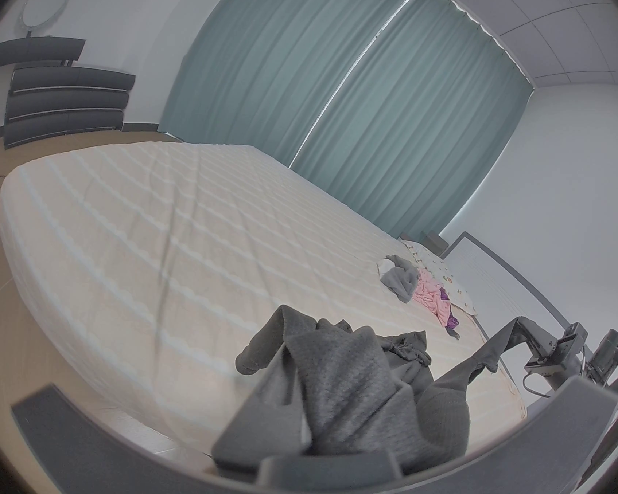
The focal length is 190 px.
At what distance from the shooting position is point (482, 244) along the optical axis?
3.937 ft

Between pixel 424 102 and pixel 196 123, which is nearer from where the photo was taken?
pixel 424 102

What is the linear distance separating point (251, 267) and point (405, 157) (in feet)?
5.616

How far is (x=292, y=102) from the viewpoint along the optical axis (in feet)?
4.504

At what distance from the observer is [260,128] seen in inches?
59.29

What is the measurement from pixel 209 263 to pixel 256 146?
63.89 inches

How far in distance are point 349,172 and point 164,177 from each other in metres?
1.502

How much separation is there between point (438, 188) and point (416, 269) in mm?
1399

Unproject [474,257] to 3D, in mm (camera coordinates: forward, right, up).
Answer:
(1220, 1334, -107)

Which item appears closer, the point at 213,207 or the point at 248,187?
the point at 213,207

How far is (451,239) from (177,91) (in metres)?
3.201

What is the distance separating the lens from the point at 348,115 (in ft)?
4.519

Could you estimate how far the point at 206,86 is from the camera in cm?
133.2

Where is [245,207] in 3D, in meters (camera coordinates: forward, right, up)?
(0.551, -0.192, 0.120)

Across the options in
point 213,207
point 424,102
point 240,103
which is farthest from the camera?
point 240,103

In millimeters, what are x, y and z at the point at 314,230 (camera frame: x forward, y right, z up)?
(705, 20, 64)

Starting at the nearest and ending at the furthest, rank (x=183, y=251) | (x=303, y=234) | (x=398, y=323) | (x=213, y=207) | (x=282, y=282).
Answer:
(x=183, y=251) → (x=282, y=282) → (x=213, y=207) → (x=398, y=323) → (x=303, y=234)

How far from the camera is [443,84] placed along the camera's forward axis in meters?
1.096

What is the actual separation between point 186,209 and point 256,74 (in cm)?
170.1

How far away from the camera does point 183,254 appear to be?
0.300 meters

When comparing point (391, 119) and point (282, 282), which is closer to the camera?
point (282, 282)

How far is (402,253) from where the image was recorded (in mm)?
1243

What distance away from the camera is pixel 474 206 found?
4.764ft
